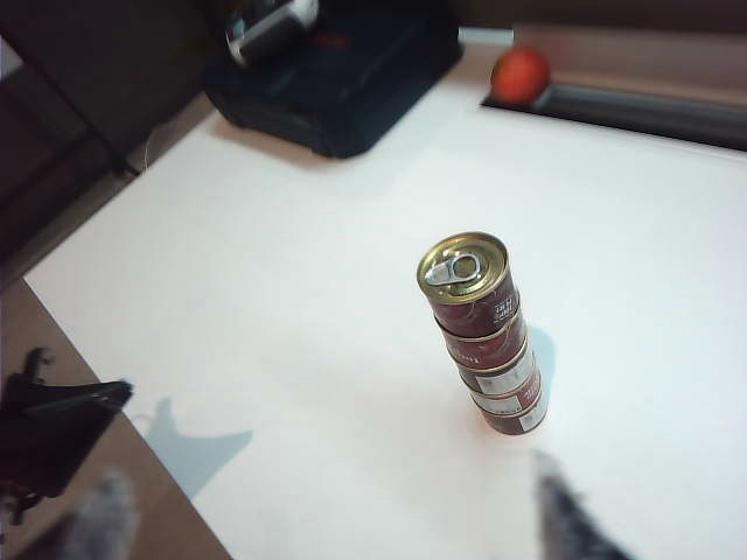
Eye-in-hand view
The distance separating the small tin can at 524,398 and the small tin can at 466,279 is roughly 125 mm.
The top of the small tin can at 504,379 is 102 mm above the table.
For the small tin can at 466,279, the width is 49 mm.
